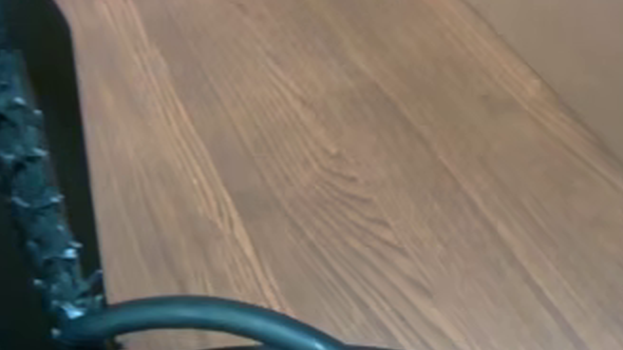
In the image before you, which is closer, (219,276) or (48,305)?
(48,305)

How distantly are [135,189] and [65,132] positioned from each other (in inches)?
22.18

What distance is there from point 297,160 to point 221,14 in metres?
0.255

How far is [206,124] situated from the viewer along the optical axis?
2.240 ft

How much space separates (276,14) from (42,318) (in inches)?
29.41

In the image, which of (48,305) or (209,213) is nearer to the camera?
(48,305)

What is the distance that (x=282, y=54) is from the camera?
0.744 metres

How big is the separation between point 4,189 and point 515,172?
59.5cm

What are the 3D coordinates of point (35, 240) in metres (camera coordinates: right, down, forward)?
(-0.036, 0.009, 0.084)

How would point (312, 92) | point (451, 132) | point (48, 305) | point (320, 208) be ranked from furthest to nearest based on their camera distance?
1. point (312, 92)
2. point (451, 132)
3. point (320, 208)
4. point (48, 305)

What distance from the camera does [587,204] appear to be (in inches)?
23.36

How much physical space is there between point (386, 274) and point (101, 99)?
379 mm

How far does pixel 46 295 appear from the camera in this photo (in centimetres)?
8.4

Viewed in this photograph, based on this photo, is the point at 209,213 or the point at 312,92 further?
the point at 312,92

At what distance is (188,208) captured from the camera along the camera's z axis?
618 millimetres

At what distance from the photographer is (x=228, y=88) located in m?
0.715

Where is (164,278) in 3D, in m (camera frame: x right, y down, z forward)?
(-0.133, 0.095, 0.572)

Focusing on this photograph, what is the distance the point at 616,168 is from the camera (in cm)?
61.9

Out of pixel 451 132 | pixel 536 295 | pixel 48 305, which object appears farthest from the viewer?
pixel 451 132

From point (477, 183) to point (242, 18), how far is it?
0.365 m

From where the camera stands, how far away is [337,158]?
2.118ft

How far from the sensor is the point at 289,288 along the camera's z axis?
1.828 ft

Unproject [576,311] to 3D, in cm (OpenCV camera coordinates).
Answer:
(23.8, 12.1, 52.6)
